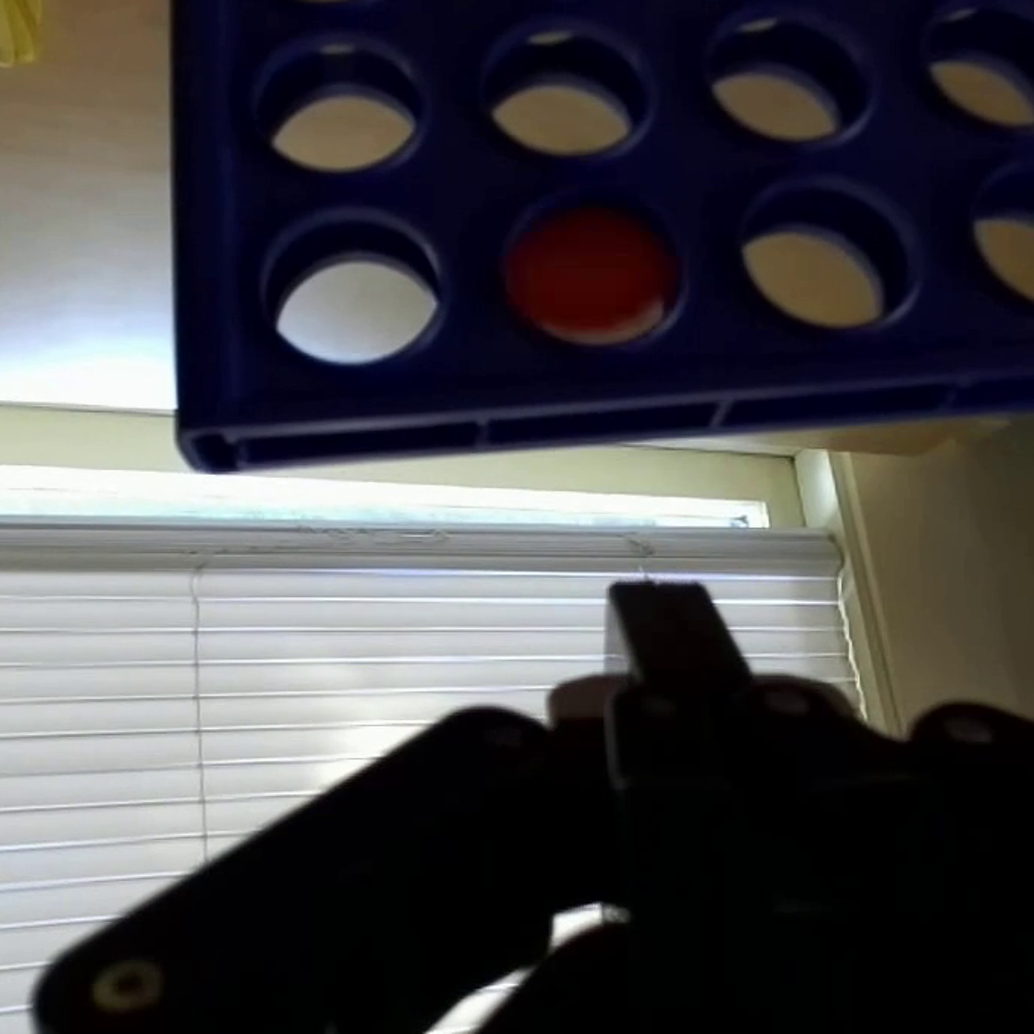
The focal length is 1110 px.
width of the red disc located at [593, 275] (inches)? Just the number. 1
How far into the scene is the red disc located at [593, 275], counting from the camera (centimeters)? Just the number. 16
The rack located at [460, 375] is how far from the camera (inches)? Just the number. 6
